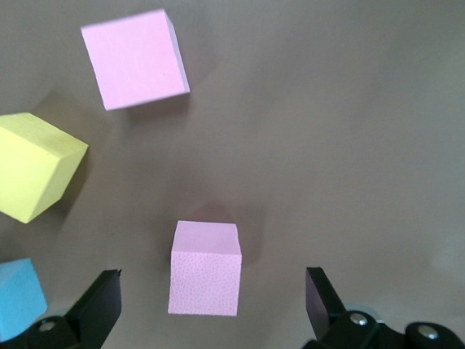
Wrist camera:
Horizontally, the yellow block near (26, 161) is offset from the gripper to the left.
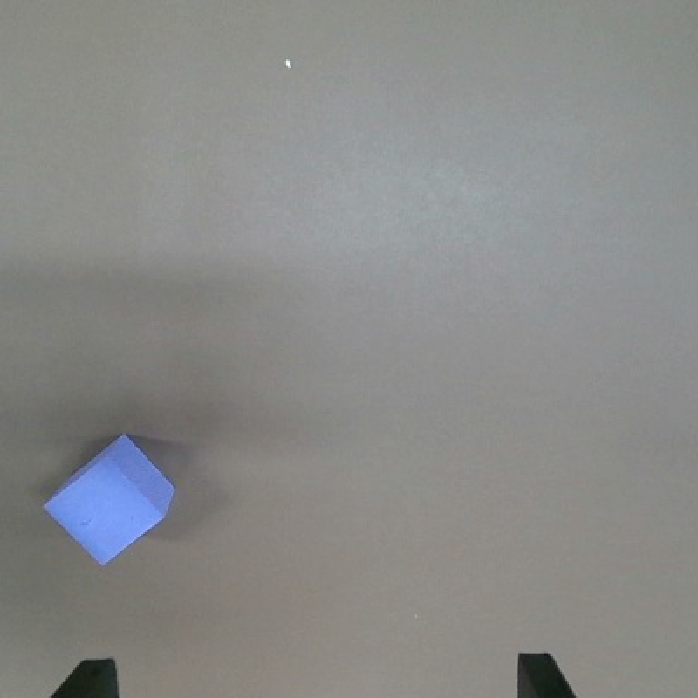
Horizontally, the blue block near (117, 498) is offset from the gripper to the left.
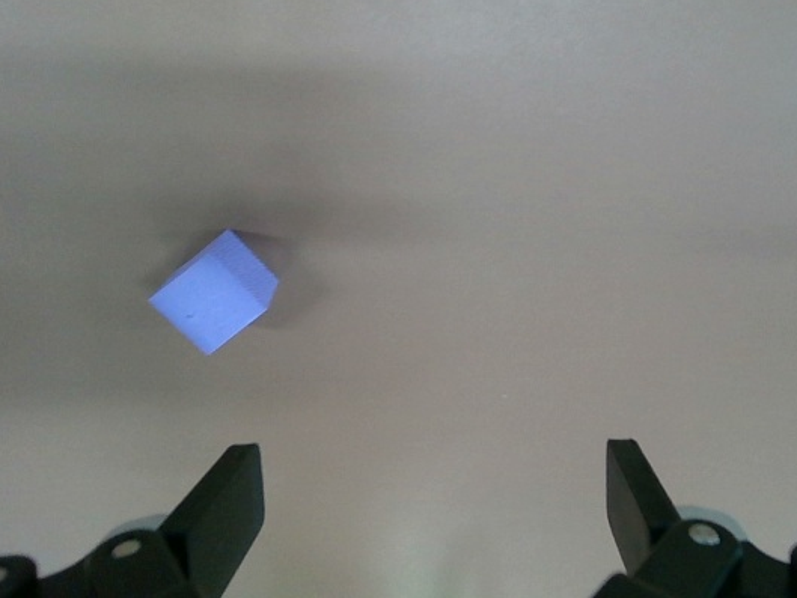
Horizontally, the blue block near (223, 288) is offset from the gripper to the left.
